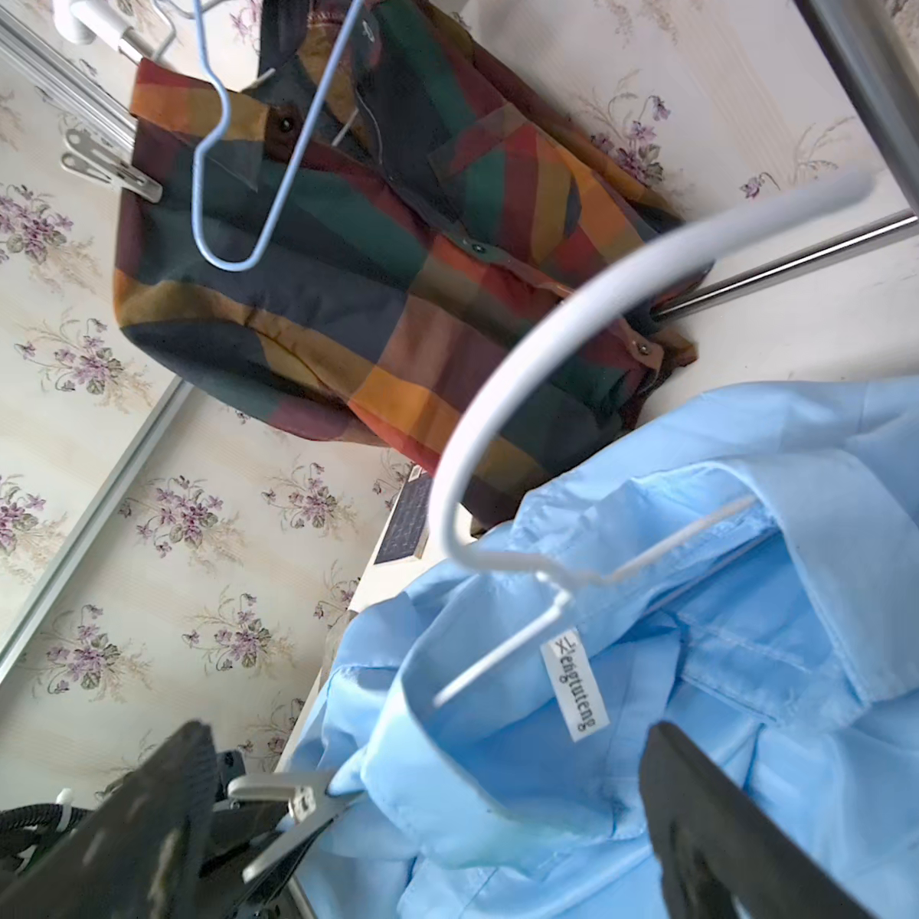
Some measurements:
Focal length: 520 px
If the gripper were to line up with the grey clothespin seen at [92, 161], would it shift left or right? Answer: Left.
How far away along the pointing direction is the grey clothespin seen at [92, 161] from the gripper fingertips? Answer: About 28.3 cm.
